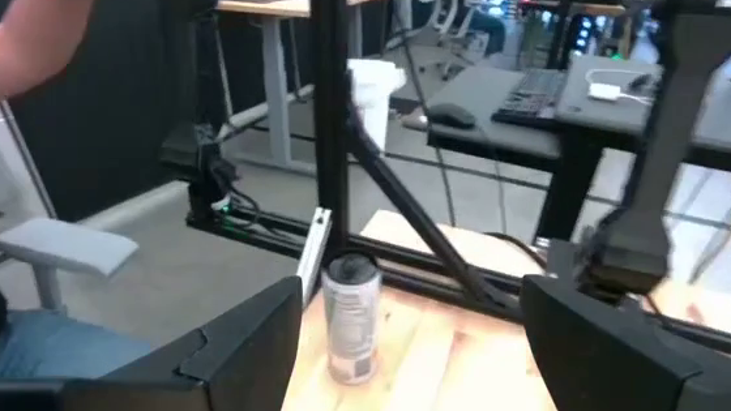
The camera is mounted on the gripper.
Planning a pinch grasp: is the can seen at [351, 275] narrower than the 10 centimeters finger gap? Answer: yes
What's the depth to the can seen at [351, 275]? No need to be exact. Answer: Its depth is about 41 centimeters.
